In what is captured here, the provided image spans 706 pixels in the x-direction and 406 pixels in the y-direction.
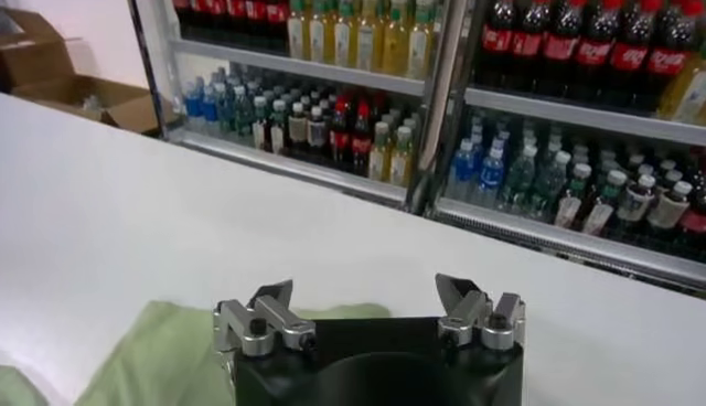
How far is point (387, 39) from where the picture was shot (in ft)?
3.185

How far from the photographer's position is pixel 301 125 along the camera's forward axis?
46.32 inches

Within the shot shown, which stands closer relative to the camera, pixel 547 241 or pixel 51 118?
pixel 51 118

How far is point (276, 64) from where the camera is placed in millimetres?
1088

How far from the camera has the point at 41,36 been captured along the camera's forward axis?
7.283ft

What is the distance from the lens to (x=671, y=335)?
0.848 ft

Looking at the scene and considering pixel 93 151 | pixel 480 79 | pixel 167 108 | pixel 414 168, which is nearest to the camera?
pixel 93 151

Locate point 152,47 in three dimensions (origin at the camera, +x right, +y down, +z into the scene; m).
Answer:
(-0.685, -0.533, 1.215)

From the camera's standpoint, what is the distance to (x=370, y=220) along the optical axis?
345mm

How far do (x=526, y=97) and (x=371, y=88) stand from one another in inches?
20.12

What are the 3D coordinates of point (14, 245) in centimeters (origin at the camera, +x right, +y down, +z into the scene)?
(-27.7, 3.1, 29.4)

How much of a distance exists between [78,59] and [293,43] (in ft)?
6.624

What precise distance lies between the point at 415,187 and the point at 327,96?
1.524 feet

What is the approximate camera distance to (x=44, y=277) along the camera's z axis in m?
0.269

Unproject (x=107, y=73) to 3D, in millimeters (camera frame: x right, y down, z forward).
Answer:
(-1561, -838, 2266)

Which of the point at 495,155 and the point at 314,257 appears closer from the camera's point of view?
the point at 314,257

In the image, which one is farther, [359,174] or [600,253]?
[359,174]

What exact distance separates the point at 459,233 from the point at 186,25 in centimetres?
123.2

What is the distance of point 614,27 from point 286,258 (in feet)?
2.949

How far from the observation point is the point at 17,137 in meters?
0.441

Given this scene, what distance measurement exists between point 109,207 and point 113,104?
2.298 m

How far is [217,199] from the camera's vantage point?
359 millimetres

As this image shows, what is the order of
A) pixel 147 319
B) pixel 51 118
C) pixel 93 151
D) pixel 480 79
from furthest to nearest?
pixel 480 79
pixel 51 118
pixel 93 151
pixel 147 319
